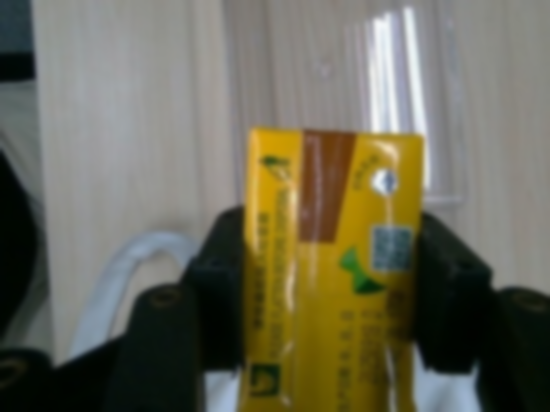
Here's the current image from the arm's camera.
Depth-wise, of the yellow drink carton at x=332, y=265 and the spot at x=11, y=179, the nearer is the yellow drink carton at x=332, y=265.
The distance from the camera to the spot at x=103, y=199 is 0.308 m.
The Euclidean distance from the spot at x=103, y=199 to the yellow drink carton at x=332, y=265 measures 0.282 m.
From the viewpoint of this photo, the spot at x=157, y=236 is 0.276 m away.
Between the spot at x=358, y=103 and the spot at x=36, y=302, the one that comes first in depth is the spot at x=358, y=103.
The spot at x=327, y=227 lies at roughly 0.071 m from the camera.
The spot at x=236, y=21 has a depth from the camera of 0.320 m.
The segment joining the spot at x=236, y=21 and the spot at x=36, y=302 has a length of 0.346 m.
